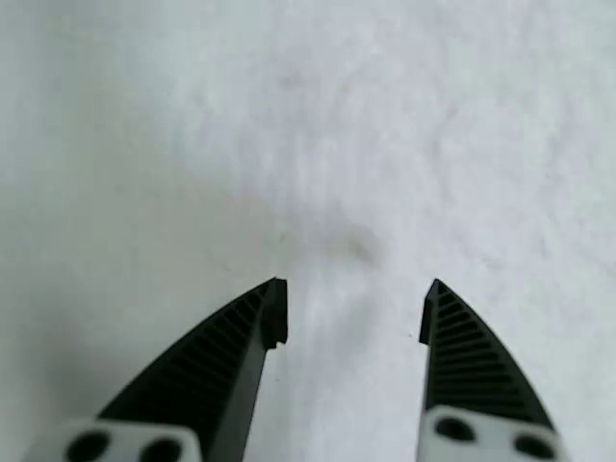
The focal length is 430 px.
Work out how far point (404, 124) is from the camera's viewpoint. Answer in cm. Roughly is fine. 14 centimeters
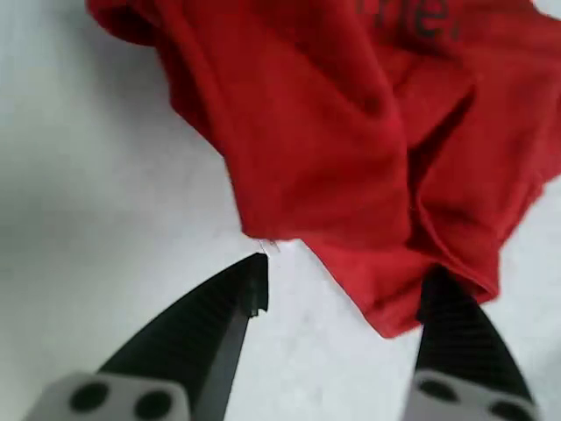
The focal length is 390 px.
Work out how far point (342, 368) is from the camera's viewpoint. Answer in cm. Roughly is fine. 20 centimeters
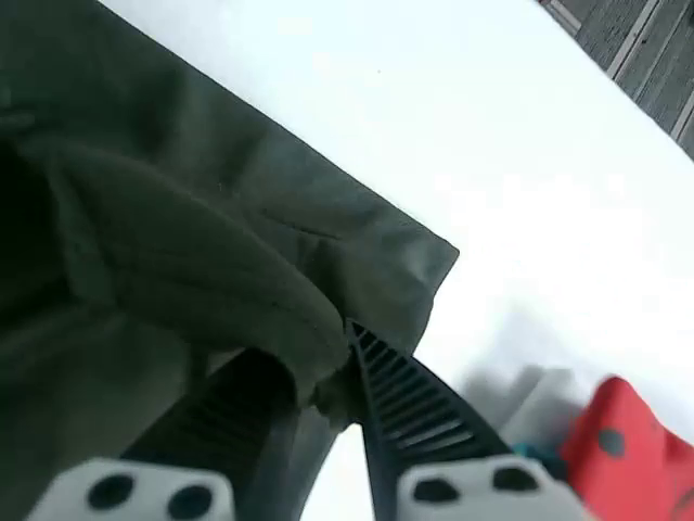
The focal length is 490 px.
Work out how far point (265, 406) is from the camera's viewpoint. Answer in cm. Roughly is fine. 10 centimeters
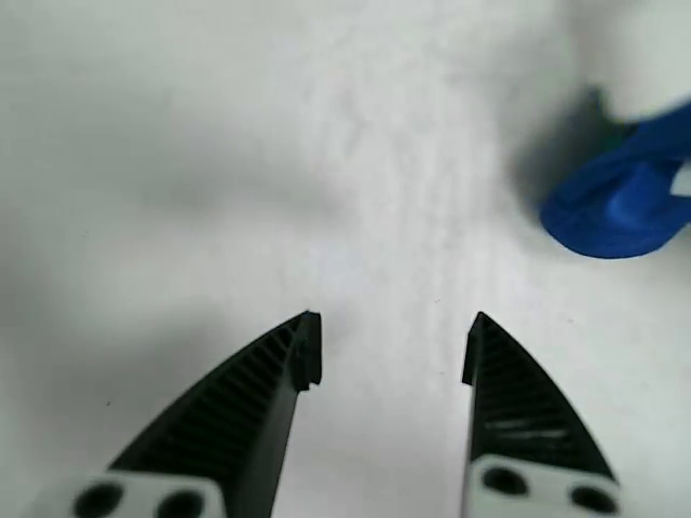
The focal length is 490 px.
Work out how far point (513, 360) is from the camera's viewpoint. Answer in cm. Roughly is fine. 11 centimeters
